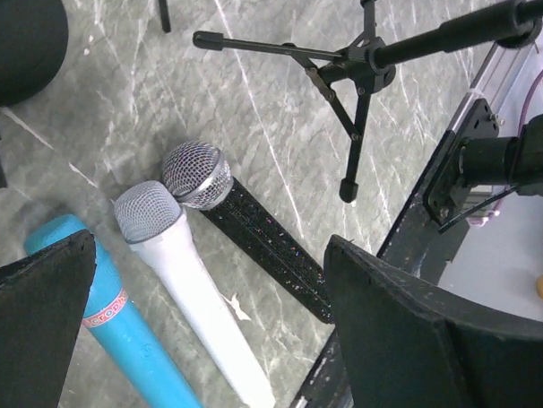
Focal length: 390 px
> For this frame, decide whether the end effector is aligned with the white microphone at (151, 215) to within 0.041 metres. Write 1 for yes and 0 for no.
0
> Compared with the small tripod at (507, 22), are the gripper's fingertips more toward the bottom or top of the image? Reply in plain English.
The gripper's fingertips are closer to the bottom edge than the small tripod at (507, 22).
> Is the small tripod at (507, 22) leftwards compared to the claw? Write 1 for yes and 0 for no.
0
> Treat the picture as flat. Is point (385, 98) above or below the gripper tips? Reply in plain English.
Point (385, 98) appears above the gripper tips in the picture.
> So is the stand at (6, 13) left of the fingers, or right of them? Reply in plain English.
It's left for the stand at (6, 13).
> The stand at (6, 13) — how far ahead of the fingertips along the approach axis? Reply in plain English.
I'd say 0.157 metres.
